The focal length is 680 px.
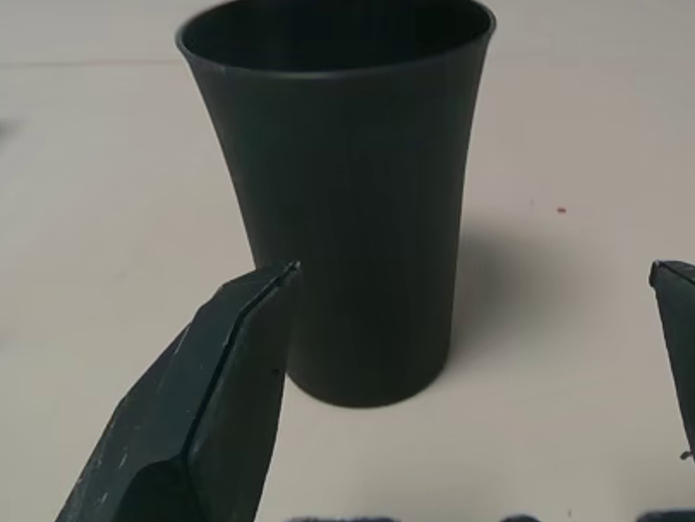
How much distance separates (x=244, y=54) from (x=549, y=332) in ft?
0.46

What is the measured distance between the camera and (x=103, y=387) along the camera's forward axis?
235mm

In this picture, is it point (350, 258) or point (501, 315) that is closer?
point (350, 258)

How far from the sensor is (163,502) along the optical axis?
0.264 feet

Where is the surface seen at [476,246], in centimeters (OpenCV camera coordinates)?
(5.5, -0.6, 28.4)

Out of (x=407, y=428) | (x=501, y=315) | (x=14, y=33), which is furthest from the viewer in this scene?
(x=14, y=33)

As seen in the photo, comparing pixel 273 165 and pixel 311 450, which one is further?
pixel 311 450

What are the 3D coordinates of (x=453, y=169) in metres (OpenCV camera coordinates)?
(0.028, -0.024, 0.177)

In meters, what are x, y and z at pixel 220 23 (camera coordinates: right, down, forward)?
(-0.036, -0.067, 0.192)

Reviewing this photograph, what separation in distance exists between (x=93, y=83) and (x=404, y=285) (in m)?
0.37

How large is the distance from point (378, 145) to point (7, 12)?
61.9 cm

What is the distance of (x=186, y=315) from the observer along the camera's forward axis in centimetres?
26.3

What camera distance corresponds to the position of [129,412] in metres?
0.09

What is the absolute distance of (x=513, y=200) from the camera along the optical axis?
312 mm

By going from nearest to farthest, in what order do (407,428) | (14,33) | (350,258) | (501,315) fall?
(350,258) < (407,428) < (501,315) < (14,33)

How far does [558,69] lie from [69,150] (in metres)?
0.31

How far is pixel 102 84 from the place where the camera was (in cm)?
47.3

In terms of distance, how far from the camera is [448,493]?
18.9 cm

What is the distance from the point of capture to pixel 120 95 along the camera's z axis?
452 mm

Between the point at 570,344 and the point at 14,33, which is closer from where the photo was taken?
the point at 570,344

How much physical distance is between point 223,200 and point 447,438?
0.18m

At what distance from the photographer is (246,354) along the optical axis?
98 mm

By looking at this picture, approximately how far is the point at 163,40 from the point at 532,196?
36.2 centimetres
